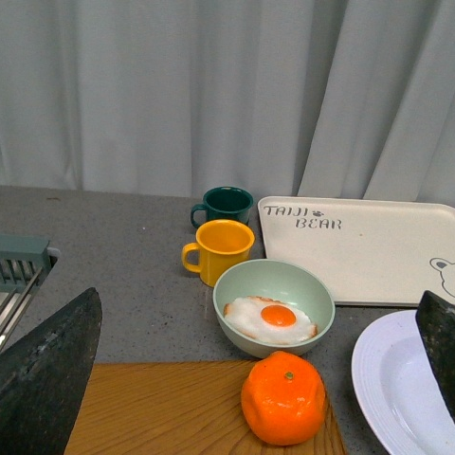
(1) Looking at this shot, are the fingertips on the right side of the plate at pixel x=402, y=403? (Y/N)
Solution: N.
(2) Could you check if the wooden board at pixel x=142, y=408 is to the left or right of the pale green bowl at pixel x=271, y=279 in this image?
Solution: Left.
(3) Please say whether the wooden board at pixel x=142, y=408 appears left or right of the orange at pixel x=283, y=395 in the photo.
Solution: Left.
(4) In the direction the gripper is pointing, would moving 0.07 m take the fingertips beyond the wooden board at pixel x=142, y=408? (Y/N)
Solution: N.
(5) Which way, up or down in the image, would the wooden board at pixel x=142, y=408 have to slide to end up at the pale green bowl at pixel x=271, y=279?
Solution: Up.
(6) On the screen, to get to the pale green bowl at pixel x=271, y=279, which vertical direction does the orange at pixel x=283, y=395 need to take?
Solution: Up.
